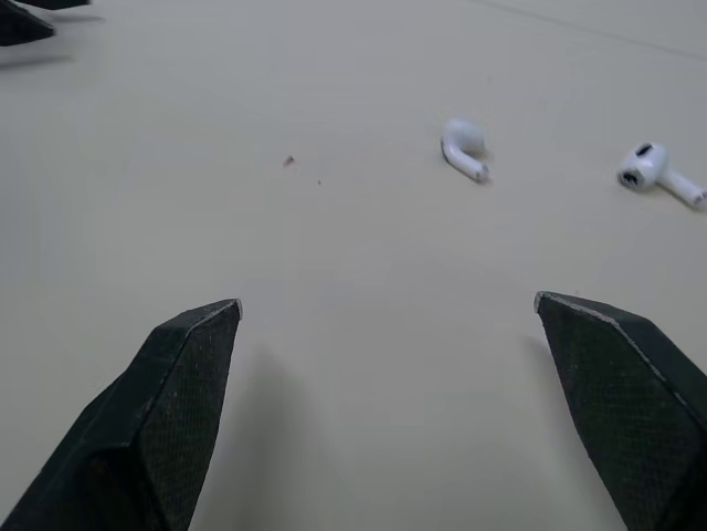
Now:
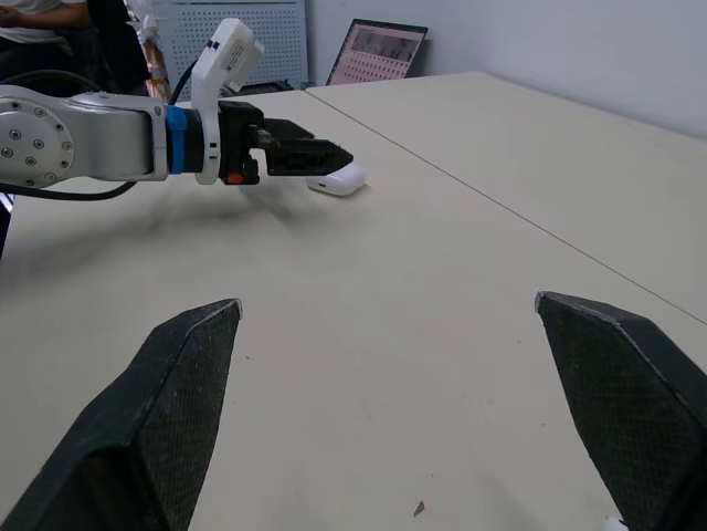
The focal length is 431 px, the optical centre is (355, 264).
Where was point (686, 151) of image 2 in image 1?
out of view
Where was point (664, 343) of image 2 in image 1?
on the gripper
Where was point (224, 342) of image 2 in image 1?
on the gripper
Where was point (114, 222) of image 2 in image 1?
out of view
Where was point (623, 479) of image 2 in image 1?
on the gripper
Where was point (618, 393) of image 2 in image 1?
on the gripper
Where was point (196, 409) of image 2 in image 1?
on the gripper
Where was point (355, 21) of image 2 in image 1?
out of view
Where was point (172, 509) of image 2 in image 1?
on the gripper
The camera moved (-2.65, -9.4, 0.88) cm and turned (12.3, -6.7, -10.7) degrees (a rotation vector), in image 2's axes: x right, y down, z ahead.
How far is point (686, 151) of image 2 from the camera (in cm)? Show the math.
Match in image 1: out of view, so can't triangulate
Depth by eye ≈ 54.9 cm
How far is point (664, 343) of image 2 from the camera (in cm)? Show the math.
Match in image 1: it moves with the camera, so can't triangulate
Depth by eye ≈ 6.9 cm
